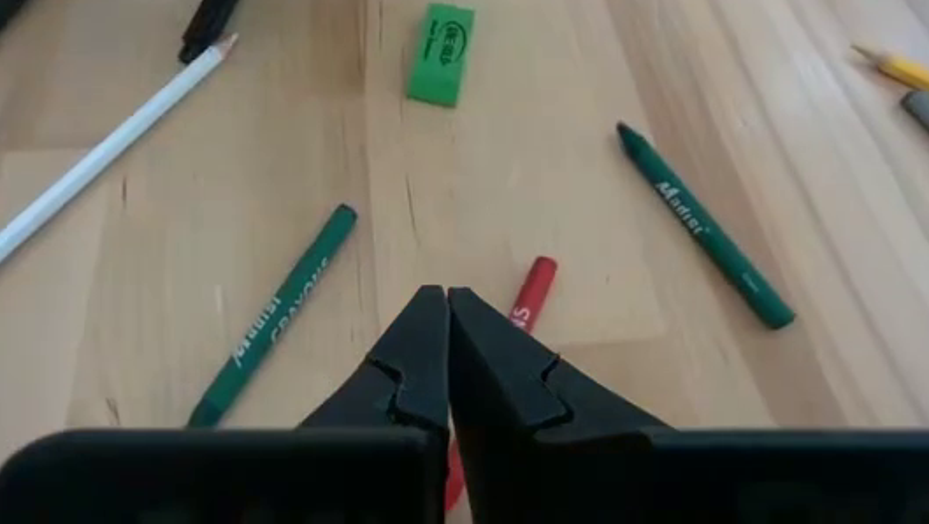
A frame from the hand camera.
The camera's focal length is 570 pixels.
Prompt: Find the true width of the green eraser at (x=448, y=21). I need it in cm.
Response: About 2.0 cm, judging by the image.

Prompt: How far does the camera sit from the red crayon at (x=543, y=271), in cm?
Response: About 18.7 cm from the camera.

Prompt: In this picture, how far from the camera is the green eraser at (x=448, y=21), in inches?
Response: Around 9.3 in.

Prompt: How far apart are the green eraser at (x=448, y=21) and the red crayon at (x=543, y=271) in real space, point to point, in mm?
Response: About 113 mm, straight-line.

